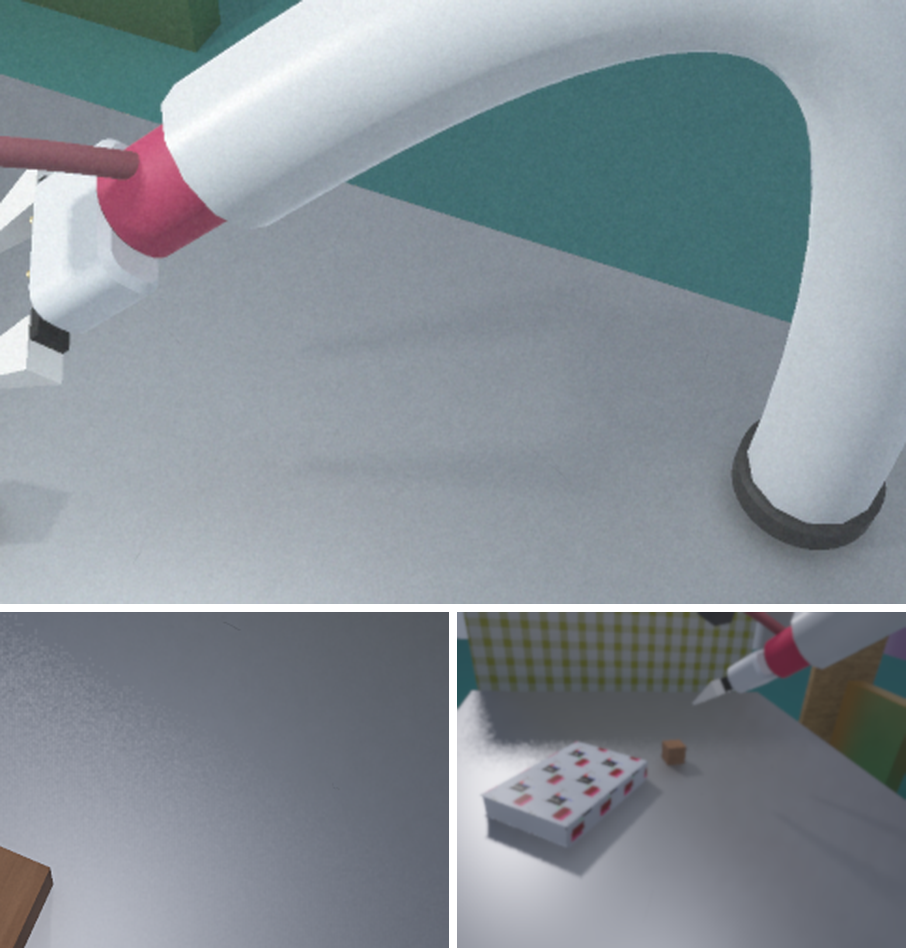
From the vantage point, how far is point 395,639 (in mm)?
298

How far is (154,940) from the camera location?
0.23 metres

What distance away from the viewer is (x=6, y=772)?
0.23 m

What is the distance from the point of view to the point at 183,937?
0.23m

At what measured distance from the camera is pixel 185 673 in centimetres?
26.8

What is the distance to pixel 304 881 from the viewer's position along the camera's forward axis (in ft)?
0.82

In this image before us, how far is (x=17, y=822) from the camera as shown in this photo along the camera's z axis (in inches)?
9.06

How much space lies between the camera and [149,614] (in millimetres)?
274

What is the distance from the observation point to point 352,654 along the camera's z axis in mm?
291
